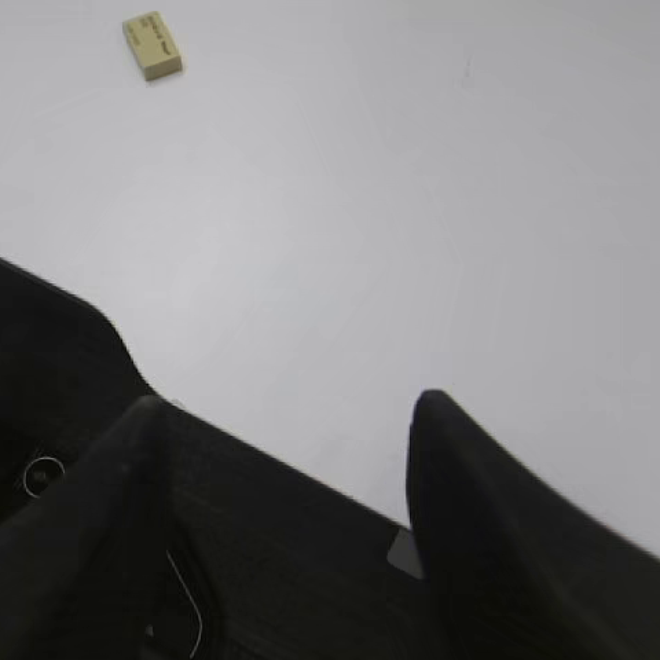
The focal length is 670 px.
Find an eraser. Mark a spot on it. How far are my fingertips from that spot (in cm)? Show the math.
Where the fingertips would meet: pixel (294, 445), depth ≈ 12.1 cm
Eraser: pixel (150, 40), depth ≈ 35.6 cm
Ahead = object depth − fingertip depth = 35.6 − 12.1 = 23.5 cm
Right of the fingertips ≈ -7.8 cm
Down from the fingertips ≈ -16.4 cm
Straight-line distance = √(ahead² + right² + down²) = √(23.5² + (-7.8)² + (-16.4)²) = 29.7 cm
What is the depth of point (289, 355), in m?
0.32
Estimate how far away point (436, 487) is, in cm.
10.3
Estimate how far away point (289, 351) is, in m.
0.32
